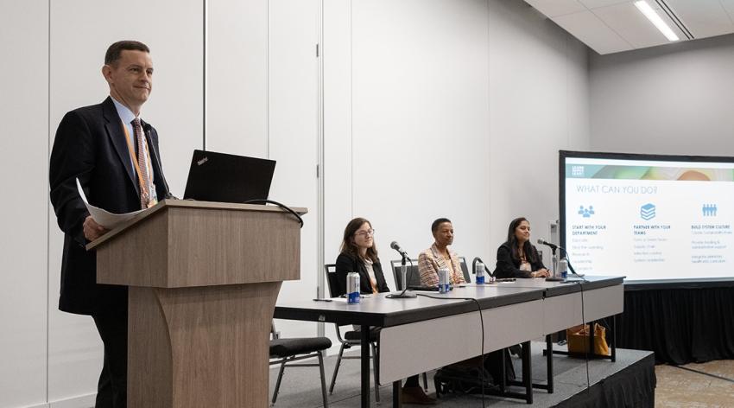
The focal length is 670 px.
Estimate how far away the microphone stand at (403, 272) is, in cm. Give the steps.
Edges: (402, 252), (414, 298)
Real span across the view ≈ 24.2 cm
Span in pixels = √((414 - 402)² + (298 - 252)²) = 48 px
Depth = focal length × real span / span in pixels = 670 × 24.2 / 48 = 337.8 cm
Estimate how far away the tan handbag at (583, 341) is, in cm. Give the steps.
Edges: (567, 340), (607, 340)
Real span across the view ≈ 31.8 cm
Span in pixels = 607 - 567 = 40 px
Depth = focal length × real span / span in pixels = 670 × 31.8 / 40 = 532.6 cm
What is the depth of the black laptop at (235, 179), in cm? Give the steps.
Edges: (188, 174), (271, 185)
Real span across the view ≈ 21.8 cm
Span in pixels = √((271 - 188)² + (185 - 174)²) = 84 px
Depth = focal length × real span / span in pixels = 670 × 21.8 / 84 = 173.9 cm
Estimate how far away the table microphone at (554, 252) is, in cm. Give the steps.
Edges: (545, 240), (560, 278)
Real span across the view ≈ 29.1 cm
Span in pixels = √((560 - 545)² + (278 - 240)²) = 41 px
Depth = focal length × real span / span in pixels = 670 × 29.1 / 41 = 475.5 cm
